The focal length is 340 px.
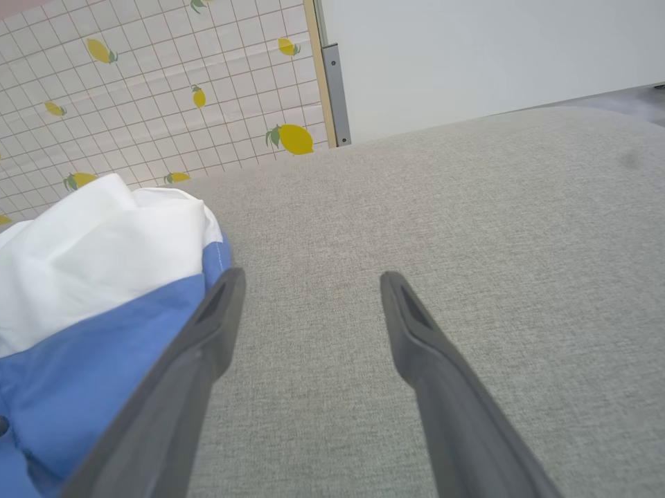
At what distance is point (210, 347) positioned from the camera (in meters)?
0.08

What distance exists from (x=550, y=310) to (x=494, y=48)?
3.167ft

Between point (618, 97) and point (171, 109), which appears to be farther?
point (618, 97)

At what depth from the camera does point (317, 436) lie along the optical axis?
0.475 feet

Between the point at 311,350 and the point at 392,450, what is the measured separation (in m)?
0.06

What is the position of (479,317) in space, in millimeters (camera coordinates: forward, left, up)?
(178, -73, -35)

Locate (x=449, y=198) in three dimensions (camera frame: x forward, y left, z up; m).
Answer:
(0.261, -0.086, 0.037)

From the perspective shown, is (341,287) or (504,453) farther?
(341,287)

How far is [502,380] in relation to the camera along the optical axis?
154 millimetres

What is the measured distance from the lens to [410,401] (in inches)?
5.94

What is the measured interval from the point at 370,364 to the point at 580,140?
292mm

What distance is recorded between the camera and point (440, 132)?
381mm

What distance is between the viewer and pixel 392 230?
0.784ft

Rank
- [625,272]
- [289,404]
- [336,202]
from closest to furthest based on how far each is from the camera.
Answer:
[289,404] < [625,272] < [336,202]

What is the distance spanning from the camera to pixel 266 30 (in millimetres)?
692

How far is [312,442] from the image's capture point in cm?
14.3

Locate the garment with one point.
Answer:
(85, 256)

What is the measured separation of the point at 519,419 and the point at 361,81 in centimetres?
93.7
